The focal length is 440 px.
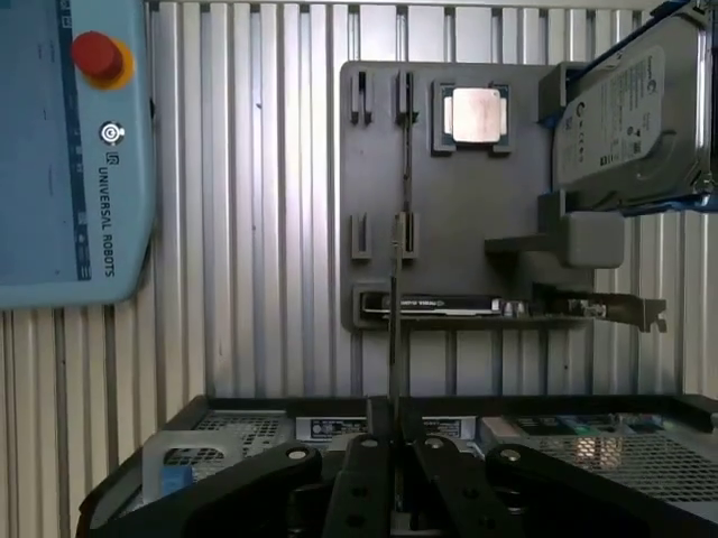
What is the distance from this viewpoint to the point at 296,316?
362 millimetres

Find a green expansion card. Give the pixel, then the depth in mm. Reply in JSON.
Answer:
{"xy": [443, 306], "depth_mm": 286}

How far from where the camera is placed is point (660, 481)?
0.814 feet

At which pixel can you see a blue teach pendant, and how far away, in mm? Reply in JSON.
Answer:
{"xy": [67, 168], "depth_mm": 317}

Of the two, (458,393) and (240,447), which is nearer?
(240,447)

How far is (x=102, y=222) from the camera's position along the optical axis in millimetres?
318

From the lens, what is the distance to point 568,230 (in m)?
0.22

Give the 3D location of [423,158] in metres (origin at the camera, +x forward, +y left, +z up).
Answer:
(0.354, -0.052, 0.093)

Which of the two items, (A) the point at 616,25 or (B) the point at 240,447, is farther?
(A) the point at 616,25

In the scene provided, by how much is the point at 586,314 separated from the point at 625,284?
0.400 ft

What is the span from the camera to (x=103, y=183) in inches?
12.44

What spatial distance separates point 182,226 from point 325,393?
180 mm

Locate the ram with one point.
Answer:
[393, 337]

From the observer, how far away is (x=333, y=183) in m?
0.36

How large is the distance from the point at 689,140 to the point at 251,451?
308mm

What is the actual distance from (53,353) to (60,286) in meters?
0.07

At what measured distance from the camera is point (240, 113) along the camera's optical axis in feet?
1.17

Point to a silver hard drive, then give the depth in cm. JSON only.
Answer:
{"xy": [623, 112], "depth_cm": 26.7}

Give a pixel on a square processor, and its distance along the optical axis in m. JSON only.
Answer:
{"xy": [473, 116], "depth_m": 0.341}

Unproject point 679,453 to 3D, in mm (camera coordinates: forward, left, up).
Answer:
(287, -211, -118)

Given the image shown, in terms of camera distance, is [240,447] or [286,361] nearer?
[240,447]

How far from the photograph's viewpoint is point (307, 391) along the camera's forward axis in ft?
1.20
